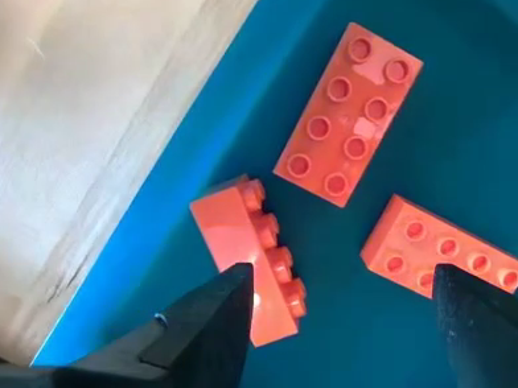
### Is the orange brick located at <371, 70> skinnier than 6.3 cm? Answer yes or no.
Yes

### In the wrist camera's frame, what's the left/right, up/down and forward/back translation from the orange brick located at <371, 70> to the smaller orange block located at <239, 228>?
5.0 cm left, 5.9 cm down, 0.2 cm forward

